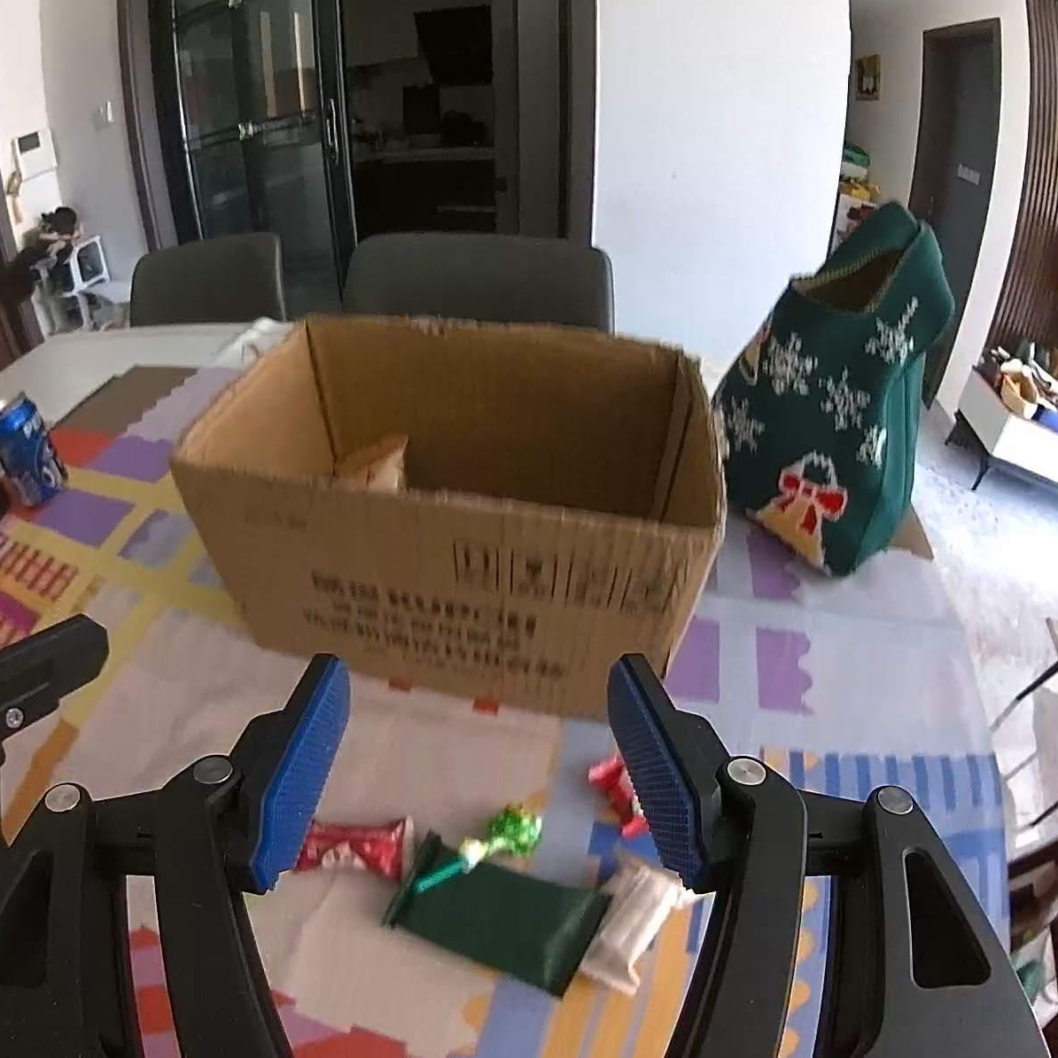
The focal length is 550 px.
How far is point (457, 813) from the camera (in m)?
0.24
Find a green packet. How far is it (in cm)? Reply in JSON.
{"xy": [517, 923], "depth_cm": 18.4}
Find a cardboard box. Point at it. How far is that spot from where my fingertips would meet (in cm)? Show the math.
Where the fingertips would meet: pixel (483, 667), depth ≈ 12.9 cm
Cardboard box: pixel (551, 540), depth ≈ 18.5 cm
Forward = object depth - fingertip depth = 18.5 - 12.9 = 5.6 cm
Right of the fingertips ≈ 2.4 cm
Down from the fingertips ≈ -2.8 cm
Straight-line distance = √(forward² + right² + down²) = √(5.6² + 2.4² + (-2.8)²) = 6.7 cm
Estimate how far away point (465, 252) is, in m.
0.67
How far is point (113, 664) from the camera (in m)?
0.30
